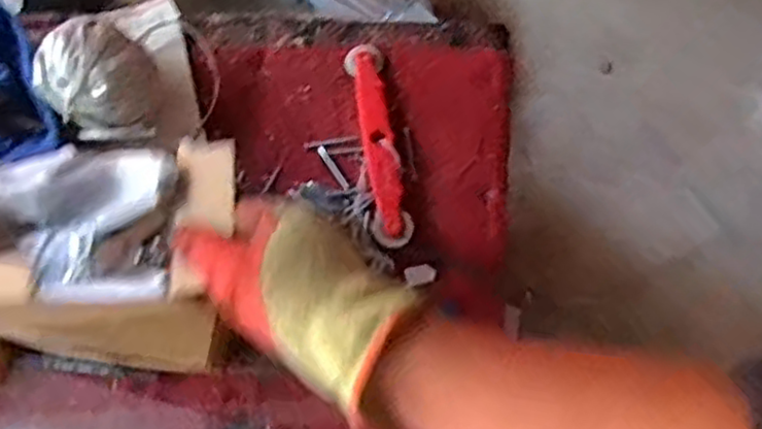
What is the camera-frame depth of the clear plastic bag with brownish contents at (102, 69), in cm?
63.4
